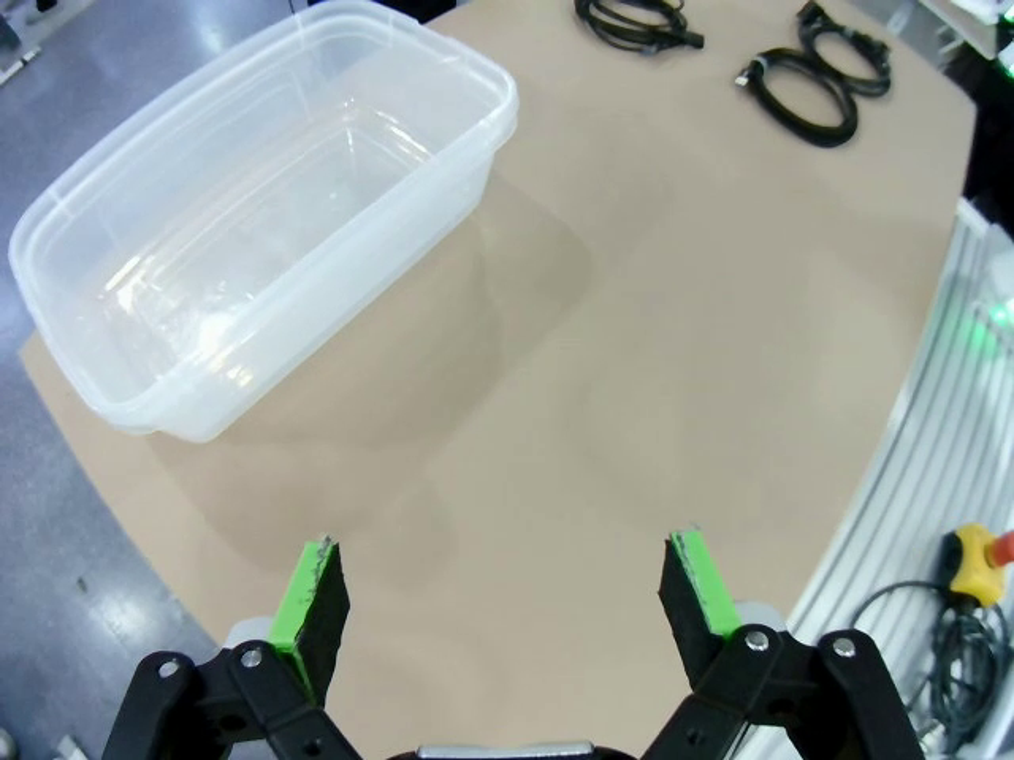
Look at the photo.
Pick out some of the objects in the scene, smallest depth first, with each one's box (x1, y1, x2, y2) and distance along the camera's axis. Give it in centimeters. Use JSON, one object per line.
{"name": "clear plastic bin", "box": [10, 0, 518, 442], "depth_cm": 40.5}
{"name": "coiled black cable", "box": [735, 48, 859, 147], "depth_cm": 52.7}
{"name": "coiled black cable", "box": [575, 0, 703, 55], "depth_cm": 54.1}
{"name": "coiled black cable", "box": [797, 2, 892, 98], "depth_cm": 60.6}

